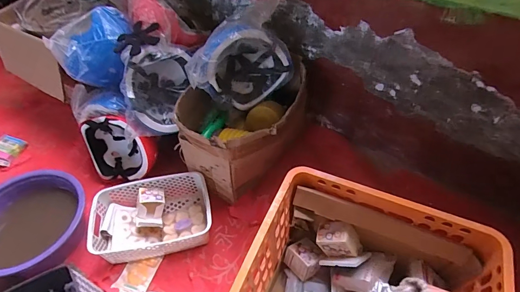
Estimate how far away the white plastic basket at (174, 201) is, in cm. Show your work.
Edge pixels: (87, 230), (210, 205)
Real size ≈ 33.7 cm
Size in the image = √((210 − 87)² + (230 − 205)²) = 126 px
Focal length ≈ 330 px
Depth = focal length × real size ÷ size in the image = 330 × 33.7 ÷ 126 = 88.3 cm
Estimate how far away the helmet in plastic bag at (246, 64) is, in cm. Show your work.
Edge pixels: (271, 32), (214, 99)
Real size ≈ 23.2 cm
Size in the image = √((271 − 214)² + (99 − 32)²) = 88 px
Depth = focal length × real size ÷ size in the image = 330 × 23.2 ÷ 88 = 87.0 cm
